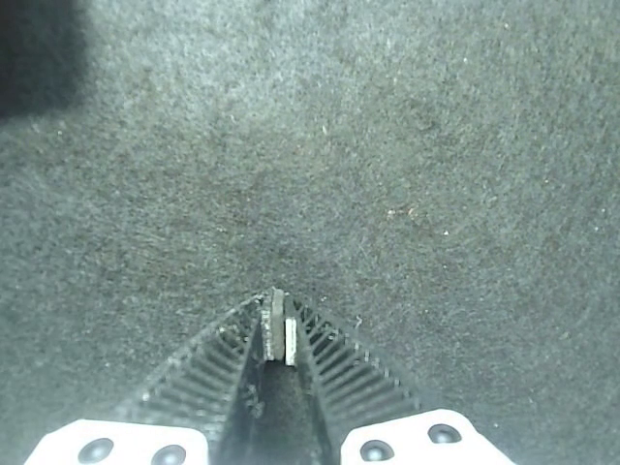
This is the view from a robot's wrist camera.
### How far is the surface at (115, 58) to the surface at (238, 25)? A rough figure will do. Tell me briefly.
Close to 4 cm.

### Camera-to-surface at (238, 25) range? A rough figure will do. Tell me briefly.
Maybe 12 cm.

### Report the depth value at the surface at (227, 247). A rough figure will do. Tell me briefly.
13 cm.

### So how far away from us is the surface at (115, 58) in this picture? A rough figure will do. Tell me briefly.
That's 12 cm.

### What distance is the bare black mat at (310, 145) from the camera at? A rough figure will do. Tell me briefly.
Roughly 13 cm from the viewpoint.

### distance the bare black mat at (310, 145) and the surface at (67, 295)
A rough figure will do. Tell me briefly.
It comes to 8 cm.

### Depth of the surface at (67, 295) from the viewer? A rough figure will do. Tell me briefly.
The depth is 13 cm.

